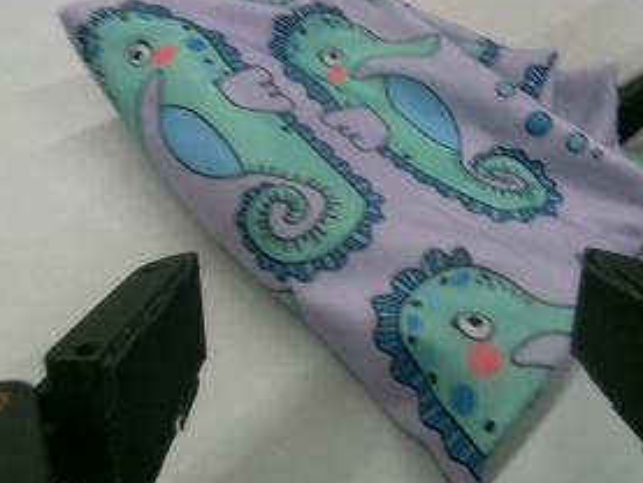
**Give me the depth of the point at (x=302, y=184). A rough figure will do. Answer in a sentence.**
Along the camera's viewing axis, the point at (x=302, y=184) is 15 centimeters out.

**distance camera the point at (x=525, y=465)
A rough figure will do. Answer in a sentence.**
In camera coordinates, the point at (x=525, y=465) has a depth of 13 centimeters.

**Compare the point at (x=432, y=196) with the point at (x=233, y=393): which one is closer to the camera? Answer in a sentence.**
Comparing the point at (x=432, y=196) with the point at (x=233, y=393), the nearer to the camera is the point at (x=233, y=393).

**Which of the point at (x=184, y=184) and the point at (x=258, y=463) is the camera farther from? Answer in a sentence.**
Of the point at (x=184, y=184) and the point at (x=258, y=463), the one farther from the camera is the point at (x=184, y=184).

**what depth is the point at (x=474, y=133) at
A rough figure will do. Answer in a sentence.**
By my estimate, the point at (x=474, y=133) is 18 centimeters from the camera.

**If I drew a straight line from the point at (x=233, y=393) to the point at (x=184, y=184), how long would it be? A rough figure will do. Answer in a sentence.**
The point at (x=233, y=393) and the point at (x=184, y=184) are 6 centimeters apart.

